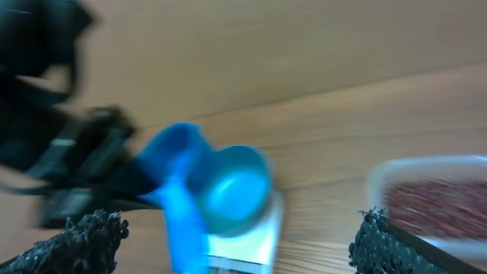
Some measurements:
- Compute the distance from the fingertips to the scale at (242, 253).
- roughly 34.9 cm
